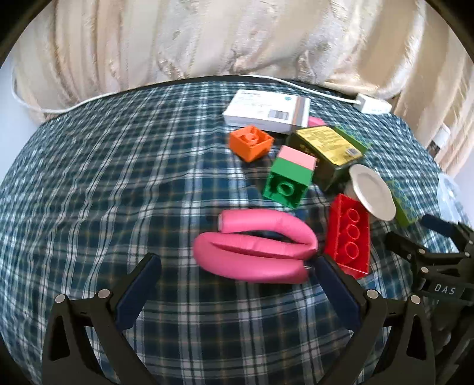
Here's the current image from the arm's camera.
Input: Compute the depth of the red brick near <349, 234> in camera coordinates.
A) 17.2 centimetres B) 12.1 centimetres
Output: B)
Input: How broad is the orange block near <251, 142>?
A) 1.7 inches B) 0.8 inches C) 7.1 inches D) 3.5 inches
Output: A)
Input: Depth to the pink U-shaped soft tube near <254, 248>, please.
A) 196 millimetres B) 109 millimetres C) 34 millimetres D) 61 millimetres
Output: B)
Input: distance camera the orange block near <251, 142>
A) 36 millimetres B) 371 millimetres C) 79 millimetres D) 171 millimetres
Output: D)
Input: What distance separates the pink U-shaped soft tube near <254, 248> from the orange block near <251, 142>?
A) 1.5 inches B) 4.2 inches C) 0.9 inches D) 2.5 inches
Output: B)
